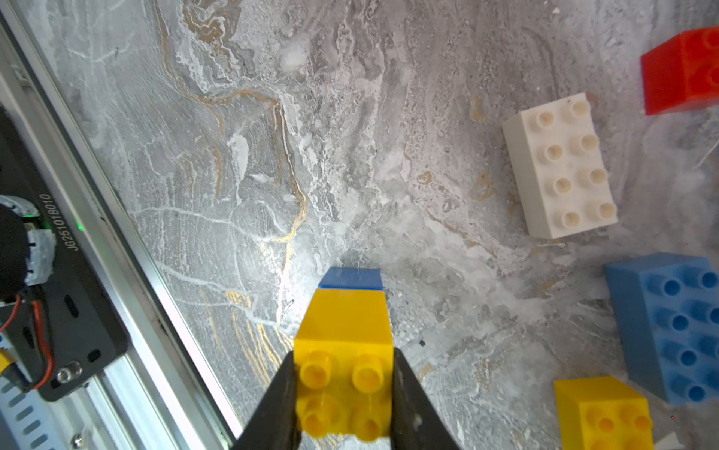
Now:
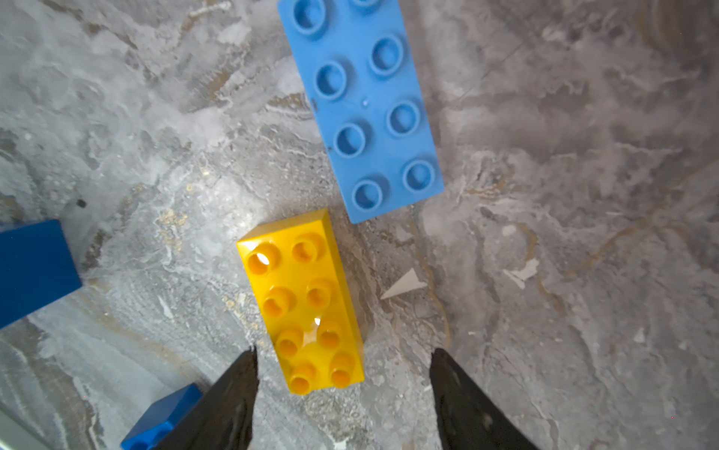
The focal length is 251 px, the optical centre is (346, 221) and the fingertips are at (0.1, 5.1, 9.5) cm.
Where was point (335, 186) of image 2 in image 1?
[619, 362]
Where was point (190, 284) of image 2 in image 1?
[487, 415]
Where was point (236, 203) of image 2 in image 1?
[540, 361]
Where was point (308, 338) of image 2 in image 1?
out of view
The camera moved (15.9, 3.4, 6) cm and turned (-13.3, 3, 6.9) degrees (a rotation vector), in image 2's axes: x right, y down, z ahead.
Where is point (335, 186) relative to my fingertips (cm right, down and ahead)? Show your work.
In image 1: (619, 362)
Lens distortion: small
With the camera's turn undone = (619, 362) rotated by (13.3, -3, -6.9) degrees = (582, 261)
Disparity in x = 582 - 335 = 247 px
Pixels from centre = 582 - 346 = 236 px
Depth = (focal length * move right - pixels from centre * move ahead) / disparity = (251 * 15.9 - 236 * 6) / 247 = (3990.9 - 1416) / 247 = 2574.9 / 247 = 10.4 cm
Right of the camera ≈ -0.4 cm
Down from the camera ≈ -1.3 cm
Offset = (right, down, depth) - fingertips = (-0.4, -1.3, 10.4) - (0.1, 5.1, 9.5) = (-0.5, -6.4, 0.9) cm
Is that point where the fingertips would close? no
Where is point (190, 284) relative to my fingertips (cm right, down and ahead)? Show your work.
In image 1: (487, 415)
Lens distortion: small
With the camera's turn undone = (487, 415) rotated by (13.3, -3, -6.9) degrees = (470, 317)
Disparity in x = 470 - 190 = 280 px
Pixels from centre = 470 - 346 = 124 px
Depth = (focal length * move right - pixels from centre * move ahead) / disparity = (251 * 15.9 - 124 * 6) / 280 = (3990.9 - 744) / 280 = 3246.9 / 280 = 11.6 cm
Right of the camera ≈ -7.2 cm
Down from the camera ≈ 2.7 cm
Offset = (right, down, depth) - fingertips = (-7.2, 2.7, 11.6) - (0.1, 5.1, 9.5) = (-7.3, -2.4, 2.1) cm
Is that point where the fingertips would close? no
